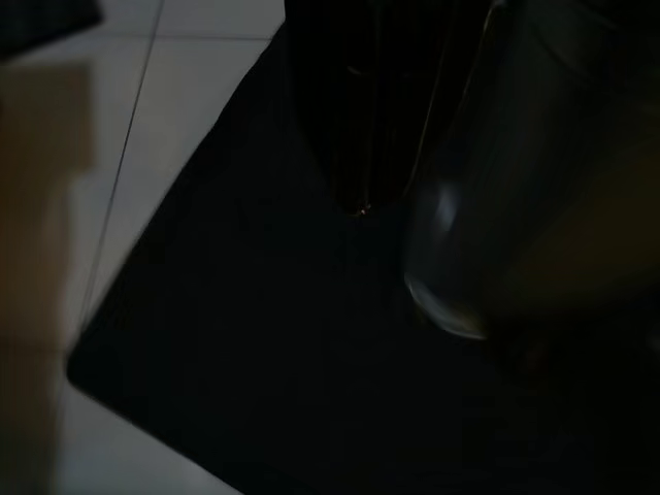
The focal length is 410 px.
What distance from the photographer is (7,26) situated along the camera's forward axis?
0.901 metres

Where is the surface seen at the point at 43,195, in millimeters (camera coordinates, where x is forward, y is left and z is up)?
(819, 583, 122)

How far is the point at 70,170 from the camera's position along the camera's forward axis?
82.1 centimetres

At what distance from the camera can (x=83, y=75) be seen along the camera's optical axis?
2.820 ft

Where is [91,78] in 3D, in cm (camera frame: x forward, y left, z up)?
(85.7, 51.0, 37.5)

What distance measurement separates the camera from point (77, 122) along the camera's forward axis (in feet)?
2.753

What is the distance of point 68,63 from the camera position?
871 millimetres

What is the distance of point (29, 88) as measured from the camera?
868 millimetres

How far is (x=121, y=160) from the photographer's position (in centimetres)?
81.7

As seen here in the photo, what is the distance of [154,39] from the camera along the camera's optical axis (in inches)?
34.51

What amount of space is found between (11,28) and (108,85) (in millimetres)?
273

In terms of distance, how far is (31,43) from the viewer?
2.931 feet

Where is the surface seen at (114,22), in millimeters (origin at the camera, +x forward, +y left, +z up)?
(897, 481, 519)
